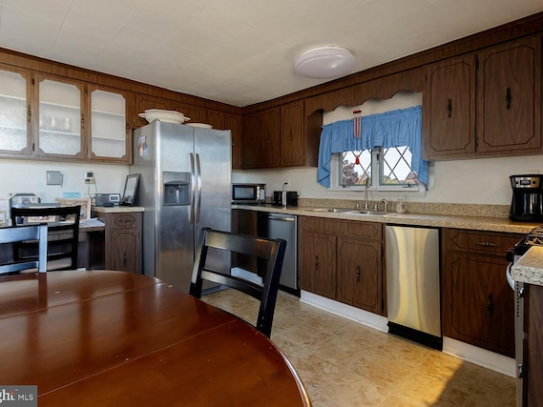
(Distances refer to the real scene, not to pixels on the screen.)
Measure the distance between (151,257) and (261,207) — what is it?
1.33 meters

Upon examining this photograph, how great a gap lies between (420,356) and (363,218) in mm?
1094

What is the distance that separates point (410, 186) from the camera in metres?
3.04

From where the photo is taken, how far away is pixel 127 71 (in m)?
3.14

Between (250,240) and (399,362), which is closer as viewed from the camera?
(250,240)

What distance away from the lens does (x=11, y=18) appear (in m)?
2.21

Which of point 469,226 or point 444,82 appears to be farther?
point 444,82

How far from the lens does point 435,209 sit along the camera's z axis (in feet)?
9.17

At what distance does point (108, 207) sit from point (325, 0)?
273 cm

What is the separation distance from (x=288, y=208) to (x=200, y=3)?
2222mm

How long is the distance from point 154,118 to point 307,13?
6.64 ft

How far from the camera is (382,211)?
317 centimetres

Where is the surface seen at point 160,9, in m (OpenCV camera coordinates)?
(-0.74, -1.30, 2.06)

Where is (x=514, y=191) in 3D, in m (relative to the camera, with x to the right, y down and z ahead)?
(1.74, -0.09, 2.17)

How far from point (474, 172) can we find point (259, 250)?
2350 mm

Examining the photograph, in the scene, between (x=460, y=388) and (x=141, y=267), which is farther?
(x=141, y=267)

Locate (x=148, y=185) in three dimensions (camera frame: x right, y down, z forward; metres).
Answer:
(-1.26, -0.19, 3.18)

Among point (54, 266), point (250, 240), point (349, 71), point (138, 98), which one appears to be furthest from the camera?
point (138, 98)

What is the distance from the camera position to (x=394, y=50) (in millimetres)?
2613

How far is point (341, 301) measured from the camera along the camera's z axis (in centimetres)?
285

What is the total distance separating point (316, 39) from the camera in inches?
96.2

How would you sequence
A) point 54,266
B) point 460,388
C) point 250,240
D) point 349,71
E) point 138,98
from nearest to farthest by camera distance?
point 250,240 < point 460,388 < point 54,266 < point 349,71 < point 138,98

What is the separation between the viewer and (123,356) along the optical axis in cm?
69
